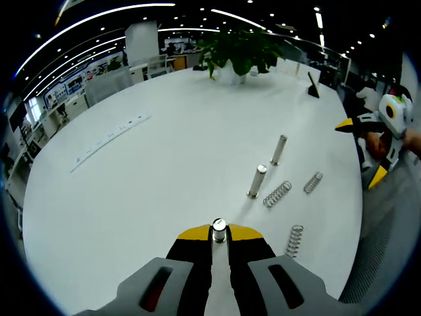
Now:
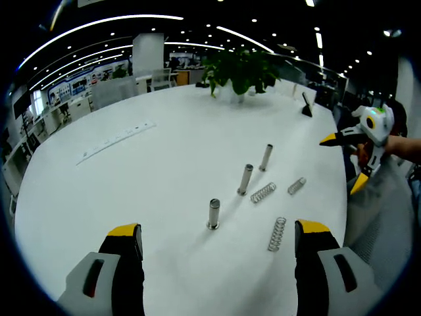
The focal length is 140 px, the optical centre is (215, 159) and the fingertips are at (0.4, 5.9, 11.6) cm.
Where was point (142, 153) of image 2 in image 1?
[138, 151]
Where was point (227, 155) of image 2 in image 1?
[233, 147]
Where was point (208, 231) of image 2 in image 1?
[216, 244]
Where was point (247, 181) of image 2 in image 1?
[258, 183]
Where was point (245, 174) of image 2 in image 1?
[256, 176]
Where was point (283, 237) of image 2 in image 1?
[299, 249]
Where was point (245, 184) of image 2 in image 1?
[257, 185]
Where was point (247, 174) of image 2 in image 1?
[259, 176]
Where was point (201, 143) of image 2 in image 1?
[202, 134]
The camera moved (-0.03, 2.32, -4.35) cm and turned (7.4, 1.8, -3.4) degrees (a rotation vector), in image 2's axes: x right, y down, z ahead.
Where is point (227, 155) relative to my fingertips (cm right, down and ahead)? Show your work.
In image 1: (233, 147)
Lens distortion: small
Without the rotation = (233, 147) rotated by (-7.4, -1.8, 3.4) degrees = (229, 166)
Shift in y = 166 - 155 = 11 px
Pixels from centre = 166 - 159 = 7 px
Depth = (focal length * move down - pixels from centre * move ahead) / shift = (140 * 2.32 - 7 * (-4.35)) / 11 = (324.8 - (-30.45)) / 11 = 355.25 / 11 = 32.3 cm
Right of the camera = (x - centre x) * depth / focal length = (227 - 215) * 32.3 / 140 = 2.8 cm
Down from the camera = (y - centre y) * depth / focal length = (155 - 159) * 32.3 / 140 = -0.9 cm
From the fingertips = (right, down, depth) - fingertips = (2.8, -0.9, 32.3) - (0.4, 5.9, 11.6) = (2.4, -6.8, 20.7) cm
Between the fingers? no
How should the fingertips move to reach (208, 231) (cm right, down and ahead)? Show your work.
In image 1: (216, 244)
Lens distortion: too large to triangulate
Depth by eye ≈ 17.7 cm
Right of the camera ≈ -1.1 cm
Down from the camera ≈ 10.1 cm
From the fingertips = (right, down, depth) - fingertips = (-1.1, 10.1, 17.7) - (0.4, 5.9, 11.6) = (-1.5, 4.2, 6.1) cm
Between the fingers? no
